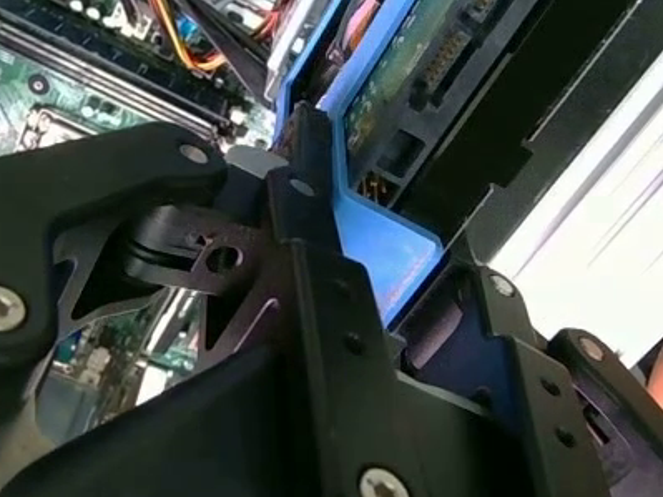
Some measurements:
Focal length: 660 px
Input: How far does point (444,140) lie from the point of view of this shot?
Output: Roughly 134mm.
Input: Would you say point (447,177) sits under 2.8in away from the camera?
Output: No.
